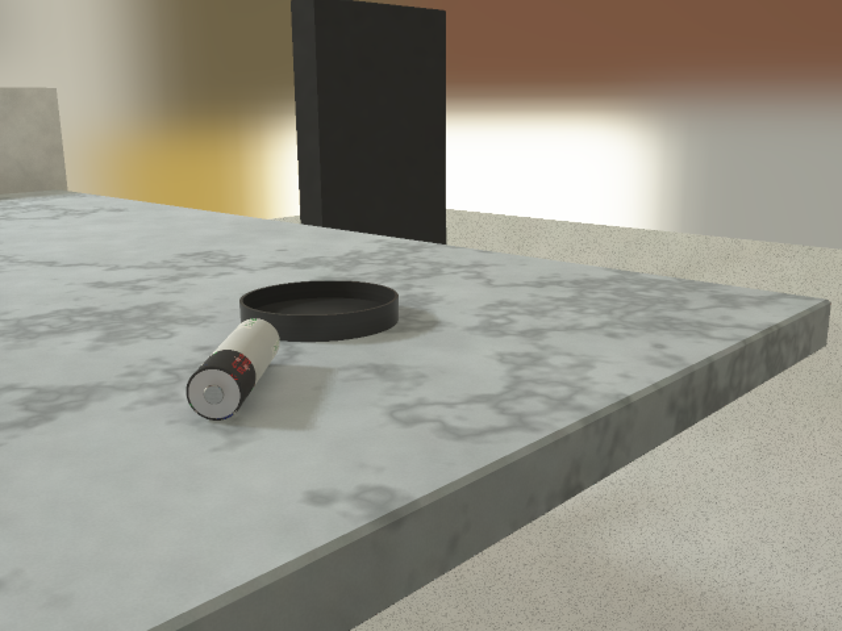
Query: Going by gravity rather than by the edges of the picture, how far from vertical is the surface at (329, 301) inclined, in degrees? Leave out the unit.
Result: 88
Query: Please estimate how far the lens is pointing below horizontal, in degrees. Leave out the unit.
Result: 14
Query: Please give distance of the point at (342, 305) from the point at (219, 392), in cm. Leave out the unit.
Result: 17.0
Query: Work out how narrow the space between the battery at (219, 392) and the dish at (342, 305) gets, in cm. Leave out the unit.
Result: 3.5
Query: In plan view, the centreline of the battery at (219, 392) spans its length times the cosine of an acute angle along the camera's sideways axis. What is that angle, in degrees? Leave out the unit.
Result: 88
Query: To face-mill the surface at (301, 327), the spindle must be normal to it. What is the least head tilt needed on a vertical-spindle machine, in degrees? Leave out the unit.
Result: 90
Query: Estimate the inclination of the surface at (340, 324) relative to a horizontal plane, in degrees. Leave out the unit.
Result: 90
